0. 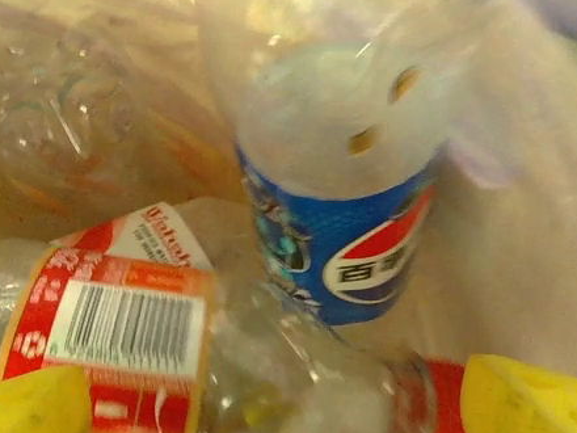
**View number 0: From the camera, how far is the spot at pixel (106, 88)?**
Roughly 19.1 cm from the viewpoint.

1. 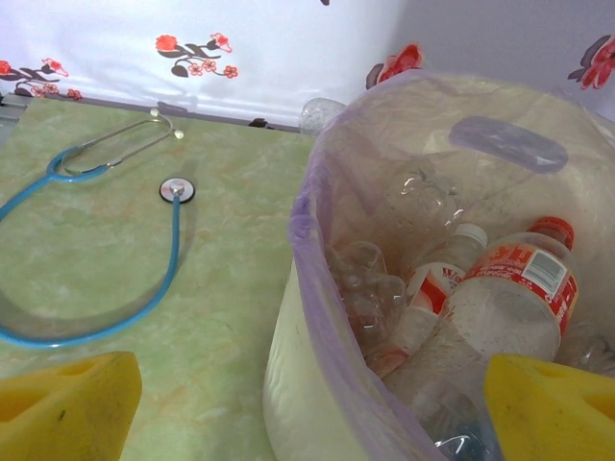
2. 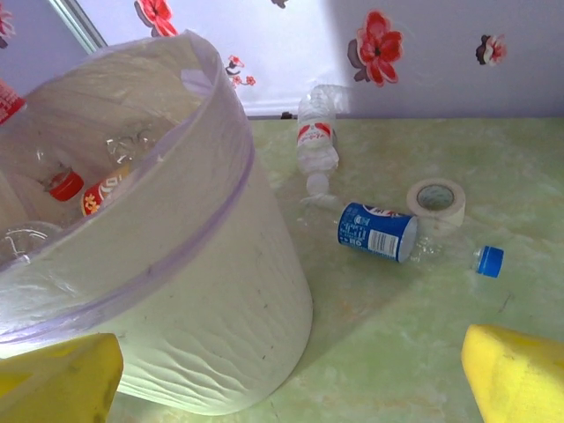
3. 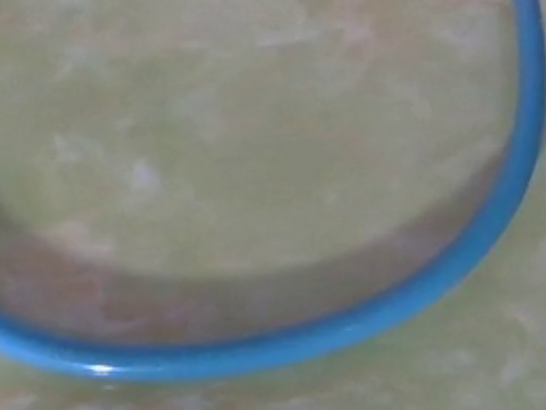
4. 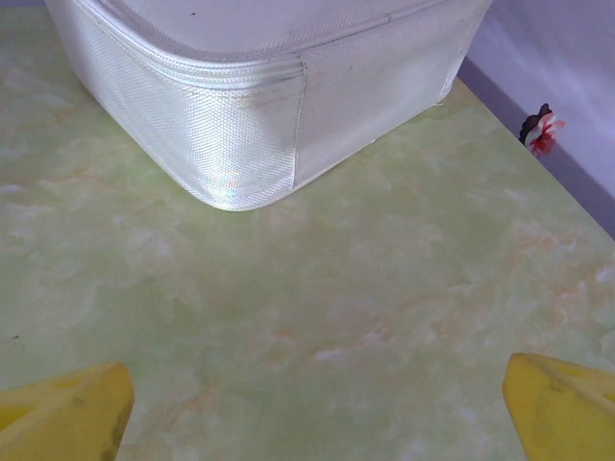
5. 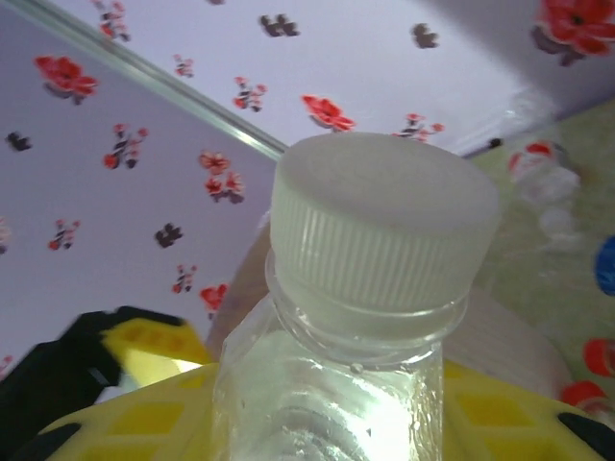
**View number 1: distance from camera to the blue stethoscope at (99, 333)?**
37.7 cm from the camera.

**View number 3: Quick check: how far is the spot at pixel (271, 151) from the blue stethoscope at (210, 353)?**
That's roughly 6.8 cm.

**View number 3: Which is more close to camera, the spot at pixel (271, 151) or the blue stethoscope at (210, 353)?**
Pretty sure it's the blue stethoscope at (210, 353).

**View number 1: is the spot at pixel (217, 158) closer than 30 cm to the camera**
no

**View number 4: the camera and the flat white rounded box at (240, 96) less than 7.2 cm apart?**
no

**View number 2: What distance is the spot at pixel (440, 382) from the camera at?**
I'd say 32.4 cm.

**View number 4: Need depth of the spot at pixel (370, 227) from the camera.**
About 22.5 cm from the camera.

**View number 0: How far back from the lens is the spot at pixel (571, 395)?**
The spot at pixel (571, 395) sits about 7.6 cm away.

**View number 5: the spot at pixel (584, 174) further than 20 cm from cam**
yes

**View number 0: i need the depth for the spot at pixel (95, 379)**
I'd say 12.9 cm.

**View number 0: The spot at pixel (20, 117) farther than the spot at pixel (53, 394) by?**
That's about 10.3 cm.

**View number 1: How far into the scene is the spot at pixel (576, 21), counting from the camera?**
That's 53.5 cm.

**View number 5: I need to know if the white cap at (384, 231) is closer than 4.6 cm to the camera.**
no

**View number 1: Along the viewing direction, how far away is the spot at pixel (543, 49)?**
The camera is 56.5 cm from the spot at pixel (543, 49).

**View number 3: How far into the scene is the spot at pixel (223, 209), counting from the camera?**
Estimated at 23.1 cm.

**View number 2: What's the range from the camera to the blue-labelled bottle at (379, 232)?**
Roughly 38.6 cm.

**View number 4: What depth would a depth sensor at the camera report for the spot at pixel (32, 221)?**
Somewhere near 20.0 cm.

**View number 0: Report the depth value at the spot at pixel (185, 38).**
Its depth is about 18.3 cm.

